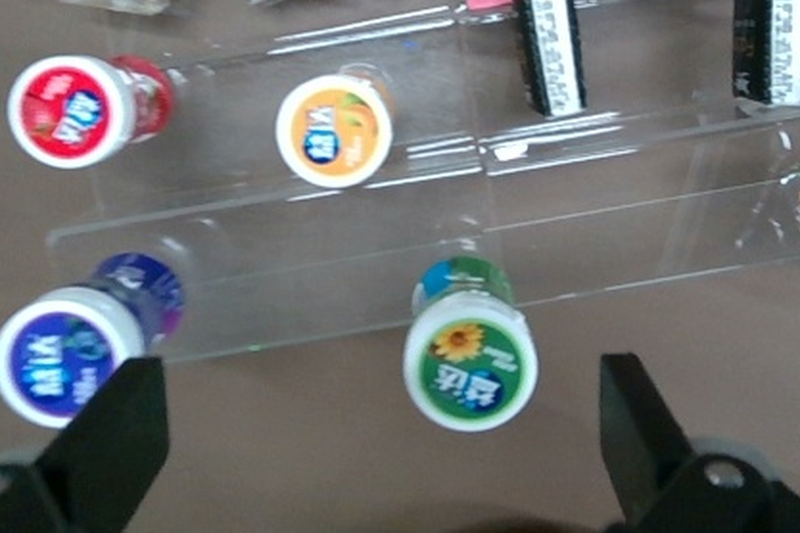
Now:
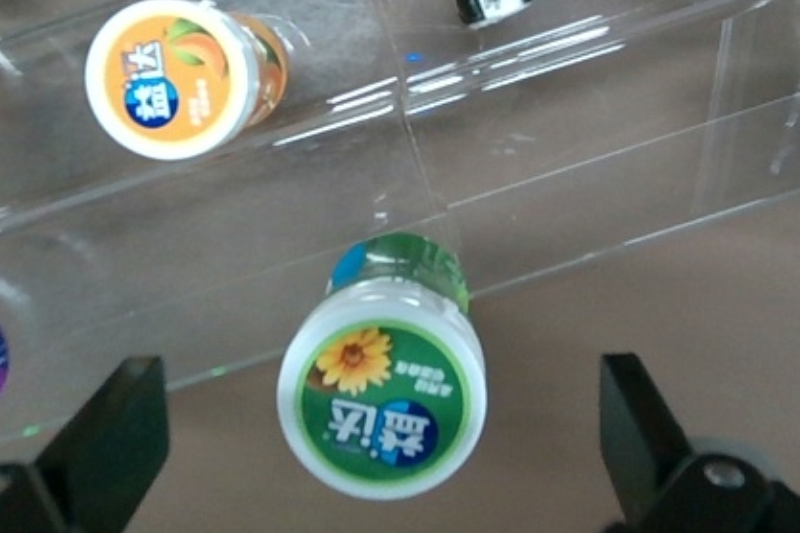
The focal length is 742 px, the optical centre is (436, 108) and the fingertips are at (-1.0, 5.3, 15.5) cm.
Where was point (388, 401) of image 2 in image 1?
[475, 370]
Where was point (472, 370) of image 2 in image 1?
[530, 358]
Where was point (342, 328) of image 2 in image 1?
[454, 321]
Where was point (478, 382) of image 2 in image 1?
[532, 366]
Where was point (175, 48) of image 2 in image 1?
[344, 113]
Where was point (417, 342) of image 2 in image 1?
[499, 336]
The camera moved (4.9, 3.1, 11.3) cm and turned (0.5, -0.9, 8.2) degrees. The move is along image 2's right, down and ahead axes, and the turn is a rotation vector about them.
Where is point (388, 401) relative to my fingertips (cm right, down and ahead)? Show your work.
Same point in image 1: (475, 370)
Lens distortion: small
Without the rotation = (475, 370) rotated by (-0.5, 0.9, -8.2) degrees = (524, 369)
Disparity in x = 524 - 388 = 136 px
Pixels from centre = 524 - 436 = 88 px
Depth = (focal length · move right - pixels from centre · move ahead) / disparity = (742 · 4.9 - 88 · 11.3) / 136 = (3635.8 - 994.4) / 136 = 2641.4 / 136 = 19.4 cm
Right of the camera = (x - centre x) · depth / focal length = (388 - 436) · 19.4 / 742 = -1.3 cm
Down from the camera = (y - centre y) · depth / focal length = (401 - 108) · 19.4 / 742 = 7.7 cm
Offset = (right, down, depth) - fingertips = (-1.3, 7.7, 19.4) - (-1.0, 5.3, 15.5) = (-0.3, 2.4, 3.9) cm
Between the fingers? no
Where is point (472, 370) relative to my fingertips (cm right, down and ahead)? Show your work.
Same point in image 1: (530, 358)
Lens distortion: small
Without the rotation = (530, 358) rotated by (-0.5, 0.9, -8.2) degrees = (578, 349)
Disparity in x = 578 - 472 = 106 px
Pixels from centre = 578 - 436 = 142 px
Depth = (focal length · move right - pixels from centre · move ahead) / disparity = (742 · 4.9 - 142 · 11.3) / 106 = (3635.8 - 1604.6) / 106 = 2031.2 / 106 = 19.2 cm
Right of the camera = (x - centre x) · depth / focal length = (472 - 436) · 19.2 / 742 = 0.9 cm
Down from the camera = (y - centre y) · depth / focal length = (370 - 108) · 19.2 / 742 = 6.8 cm
Offset = (right, down, depth) - fingertips = (0.9, 6.8, 19.2) - (-1.0, 5.3, 15.5) = (1.9, 1.5, 3.7) cm
Between the fingers? no
